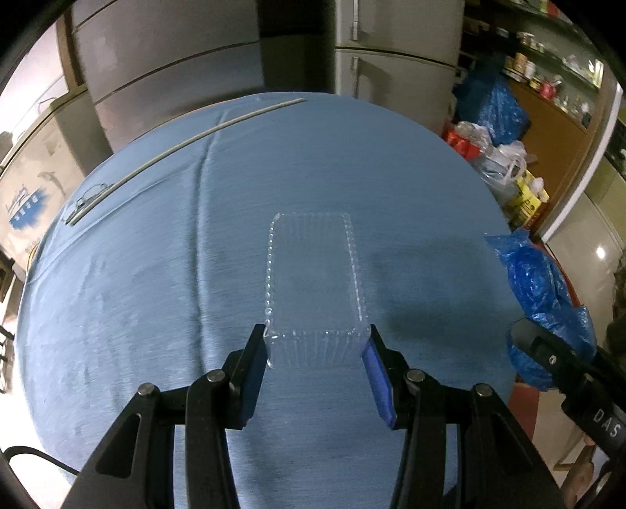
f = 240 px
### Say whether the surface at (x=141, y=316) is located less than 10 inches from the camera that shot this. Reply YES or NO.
YES

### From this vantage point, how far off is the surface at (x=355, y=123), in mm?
about 375 millimeters

